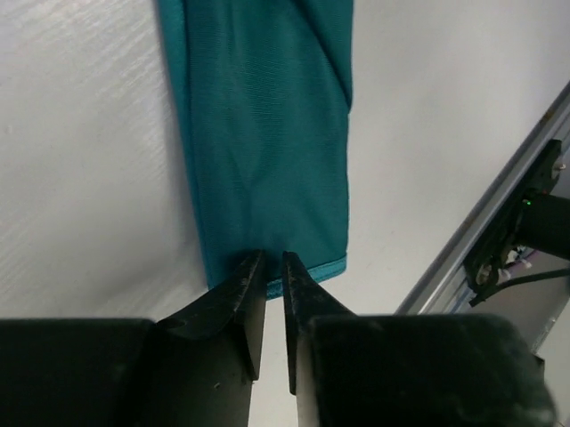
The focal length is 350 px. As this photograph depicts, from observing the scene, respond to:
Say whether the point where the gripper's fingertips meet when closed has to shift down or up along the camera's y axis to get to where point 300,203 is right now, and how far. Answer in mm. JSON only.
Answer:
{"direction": "up", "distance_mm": 24}

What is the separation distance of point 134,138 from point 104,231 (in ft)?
0.125

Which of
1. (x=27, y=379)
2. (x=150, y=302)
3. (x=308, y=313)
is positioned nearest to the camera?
(x=27, y=379)

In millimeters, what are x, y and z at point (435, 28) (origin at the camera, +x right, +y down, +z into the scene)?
(94, -120, 219)

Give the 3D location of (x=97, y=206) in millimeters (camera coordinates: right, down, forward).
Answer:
(-72, -4, 131)

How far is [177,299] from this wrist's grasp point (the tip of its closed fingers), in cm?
5.3

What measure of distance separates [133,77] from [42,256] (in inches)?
2.86

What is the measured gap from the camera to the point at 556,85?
0.371 metres

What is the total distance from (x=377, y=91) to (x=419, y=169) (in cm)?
7.9

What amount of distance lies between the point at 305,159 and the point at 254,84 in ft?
0.143

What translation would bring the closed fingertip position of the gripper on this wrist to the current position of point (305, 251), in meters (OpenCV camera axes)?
(0.014, 0.000, 0.022)

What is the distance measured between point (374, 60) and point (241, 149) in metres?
0.104

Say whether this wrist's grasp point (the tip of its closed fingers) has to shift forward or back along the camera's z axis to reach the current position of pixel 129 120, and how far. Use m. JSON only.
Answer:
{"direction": "back", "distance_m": 0.021}

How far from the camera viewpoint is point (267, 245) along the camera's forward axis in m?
0.152

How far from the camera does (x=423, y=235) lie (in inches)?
11.48

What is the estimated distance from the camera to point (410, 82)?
0.722 feet

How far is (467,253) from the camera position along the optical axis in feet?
1.165

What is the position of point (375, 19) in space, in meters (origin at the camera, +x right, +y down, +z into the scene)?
(0.047, -0.108, 0.186)

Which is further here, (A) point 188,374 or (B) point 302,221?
(B) point 302,221

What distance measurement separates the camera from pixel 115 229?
0.138m

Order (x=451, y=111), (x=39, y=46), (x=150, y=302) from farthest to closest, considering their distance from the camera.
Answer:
(x=451, y=111) → (x=150, y=302) → (x=39, y=46)

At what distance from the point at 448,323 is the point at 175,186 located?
5.20 inches

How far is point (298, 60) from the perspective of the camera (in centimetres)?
15.3

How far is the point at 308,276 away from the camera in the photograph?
0.109m

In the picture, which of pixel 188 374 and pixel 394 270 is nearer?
pixel 188 374

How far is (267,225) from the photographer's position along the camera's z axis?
6.12 inches

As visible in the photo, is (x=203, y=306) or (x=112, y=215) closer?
(x=203, y=306)
